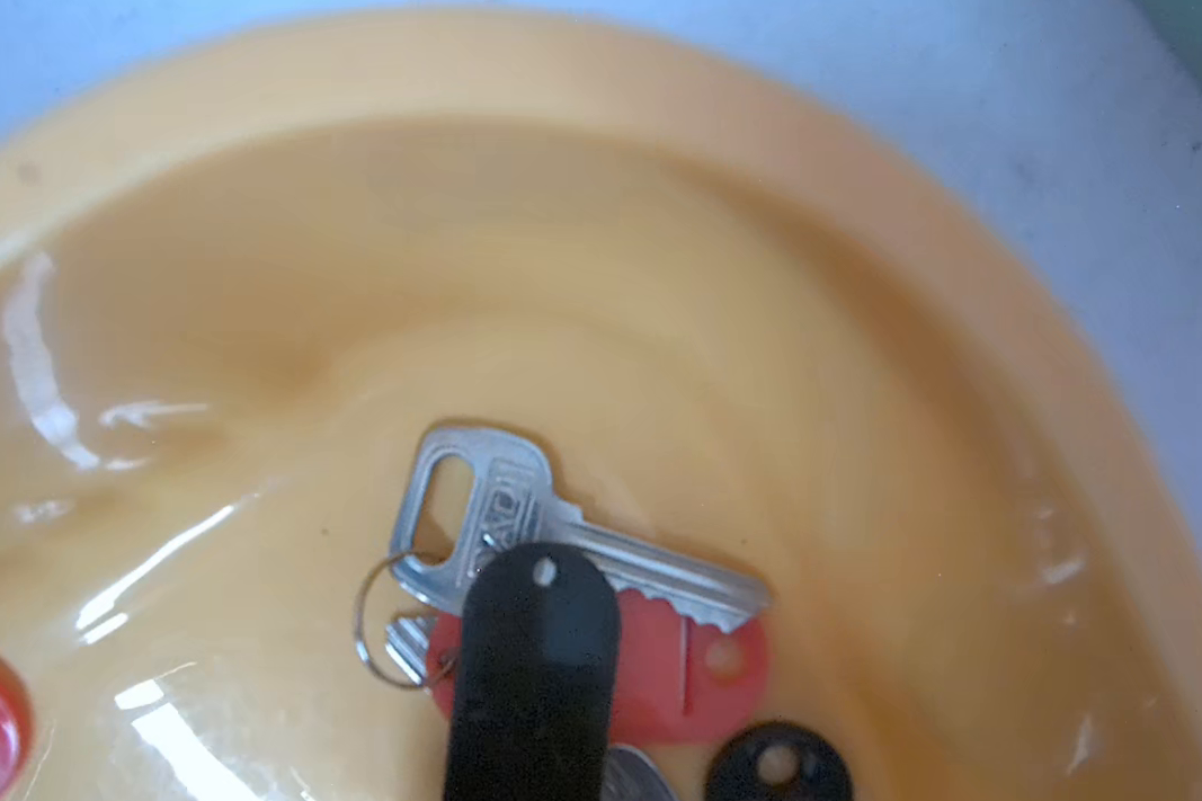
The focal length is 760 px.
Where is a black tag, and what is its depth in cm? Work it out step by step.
Pixel: (542, 612)
Edges: (452, 720), (607, 736)
Size in the image = sqrt((607 - 452)^2 + (736 - 720)^2) = 156 px
Actual size ≈ 2.1 cm
Distance from the camera = focal length * actual size / size in the image = 760 * 2.1 / 156 = 10.2 cm
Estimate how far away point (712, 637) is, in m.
0.111
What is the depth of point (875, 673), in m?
0.114
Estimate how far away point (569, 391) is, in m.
0.107
